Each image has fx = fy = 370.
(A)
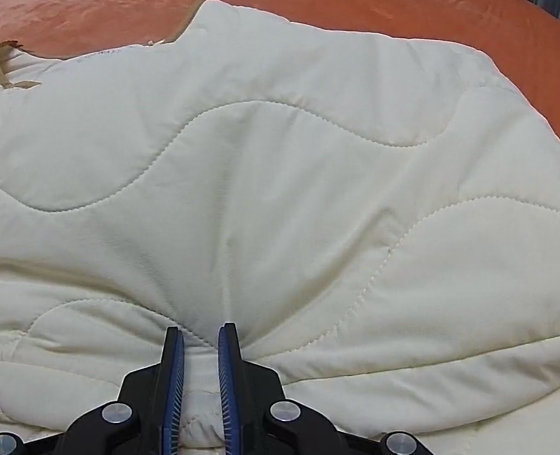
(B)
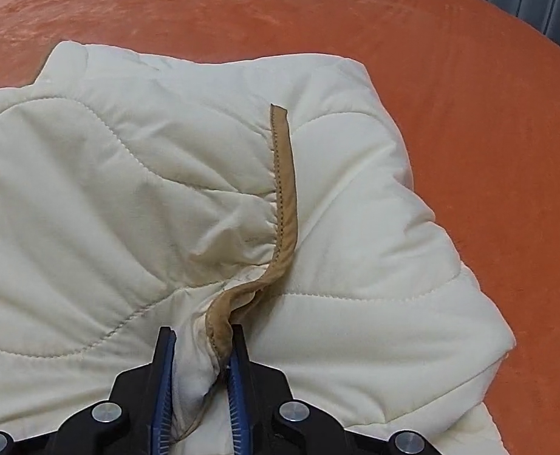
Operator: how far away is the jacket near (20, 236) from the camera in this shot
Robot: 0.105m
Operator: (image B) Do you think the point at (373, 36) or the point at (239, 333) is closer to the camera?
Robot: The point at (239, 333)
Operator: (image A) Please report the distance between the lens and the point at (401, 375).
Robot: 0.093m
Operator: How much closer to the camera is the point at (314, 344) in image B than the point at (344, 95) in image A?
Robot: 0.041m
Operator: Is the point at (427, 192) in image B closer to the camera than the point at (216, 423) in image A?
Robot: No
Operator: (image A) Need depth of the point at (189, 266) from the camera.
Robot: 0.113m
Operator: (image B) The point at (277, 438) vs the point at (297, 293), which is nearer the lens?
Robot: The point at (277, 438)
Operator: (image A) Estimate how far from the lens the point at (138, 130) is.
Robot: 0.128m
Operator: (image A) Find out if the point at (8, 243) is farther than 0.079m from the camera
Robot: Yes
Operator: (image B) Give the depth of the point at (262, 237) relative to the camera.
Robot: 0.123m
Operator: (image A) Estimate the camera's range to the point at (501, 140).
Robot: 0.131m
